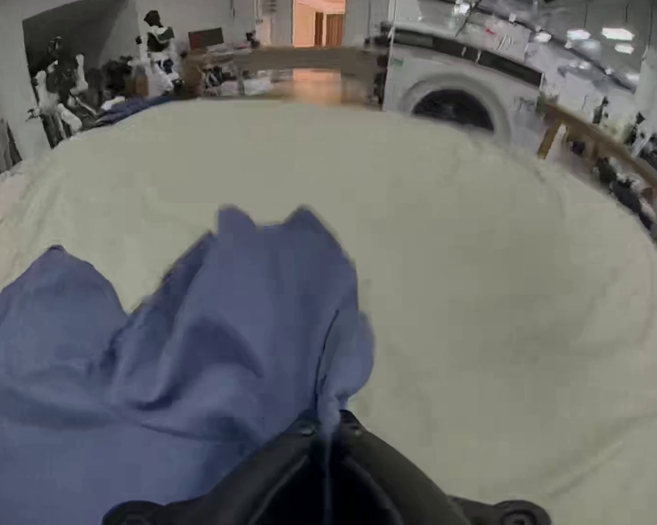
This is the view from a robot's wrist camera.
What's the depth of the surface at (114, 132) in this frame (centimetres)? approximately 58.4 cm
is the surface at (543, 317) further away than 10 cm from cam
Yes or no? yes
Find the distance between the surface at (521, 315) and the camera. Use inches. approximately 7.5 in
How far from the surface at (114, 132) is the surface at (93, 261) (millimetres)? approximately 670 mm
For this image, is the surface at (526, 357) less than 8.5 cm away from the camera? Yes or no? no
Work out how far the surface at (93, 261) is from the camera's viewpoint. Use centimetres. approximately 20.9 cm
